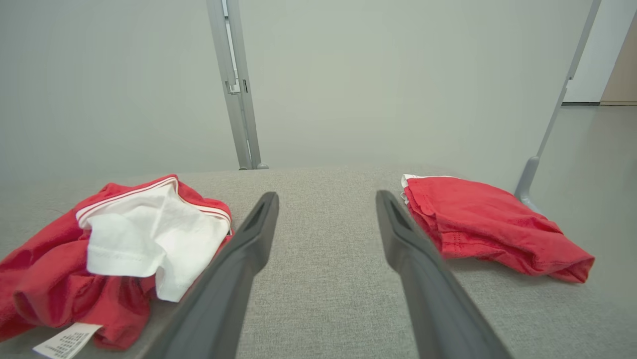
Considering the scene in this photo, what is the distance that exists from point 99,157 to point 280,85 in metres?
0.587

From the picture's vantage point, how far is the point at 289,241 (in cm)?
28.4

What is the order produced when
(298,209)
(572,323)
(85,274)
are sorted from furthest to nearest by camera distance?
(298,209), (572,323), (85,274)

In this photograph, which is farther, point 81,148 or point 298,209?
point 81,148

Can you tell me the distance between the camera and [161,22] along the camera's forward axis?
1.918ft

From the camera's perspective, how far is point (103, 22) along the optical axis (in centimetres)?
57.3

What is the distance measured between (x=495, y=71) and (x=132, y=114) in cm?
101.8

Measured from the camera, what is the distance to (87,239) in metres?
0.197

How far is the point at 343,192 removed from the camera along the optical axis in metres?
0.381

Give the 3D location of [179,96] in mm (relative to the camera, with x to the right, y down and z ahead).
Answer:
(-376, -222, 659)

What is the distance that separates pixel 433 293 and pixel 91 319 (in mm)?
232

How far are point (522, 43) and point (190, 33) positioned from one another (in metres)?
0.869

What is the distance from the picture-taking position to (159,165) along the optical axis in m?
0.732

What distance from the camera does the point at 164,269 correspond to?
17.6cm

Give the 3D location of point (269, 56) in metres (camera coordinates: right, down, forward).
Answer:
(-0.126, -0.319, 0.638)

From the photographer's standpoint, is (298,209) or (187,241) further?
(298,209)

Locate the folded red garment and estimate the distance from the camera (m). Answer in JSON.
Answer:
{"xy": [492, 229], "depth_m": 0.241}

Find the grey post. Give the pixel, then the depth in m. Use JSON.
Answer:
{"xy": [235, 101], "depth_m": 0.676}

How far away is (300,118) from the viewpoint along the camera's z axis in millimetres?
705
